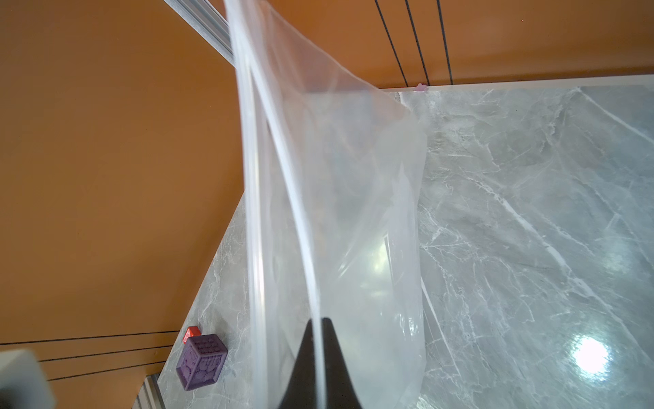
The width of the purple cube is 7.6 cm.
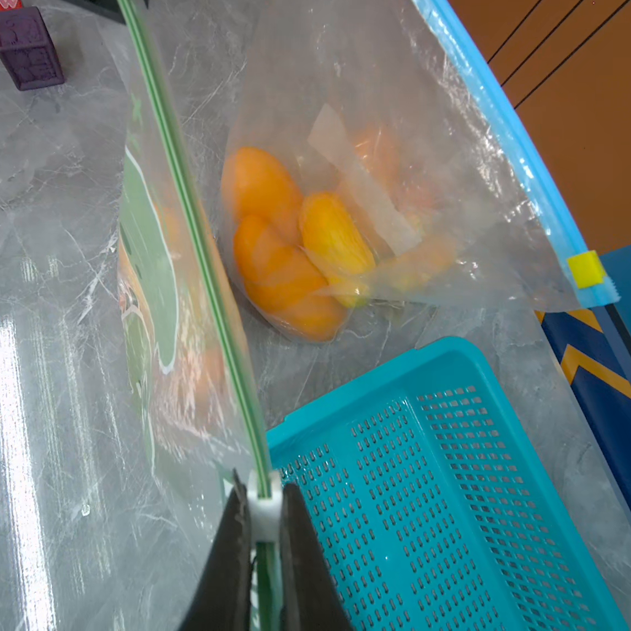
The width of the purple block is 6.0 cm.
